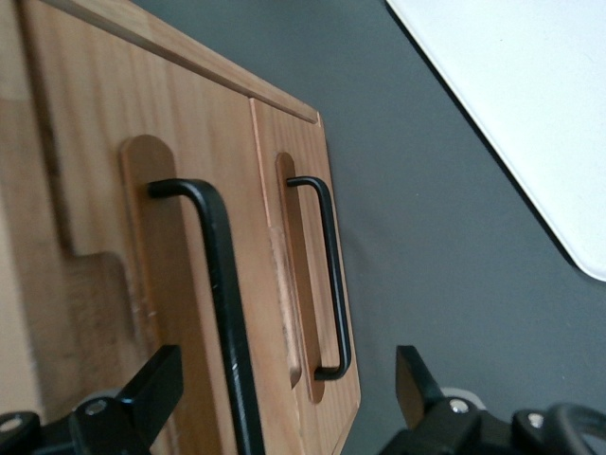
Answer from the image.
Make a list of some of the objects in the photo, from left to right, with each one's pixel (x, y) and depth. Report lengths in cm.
wooden cabinet: [92, 287], 13.0 cm
white board: [530, 74], 33.5 cm

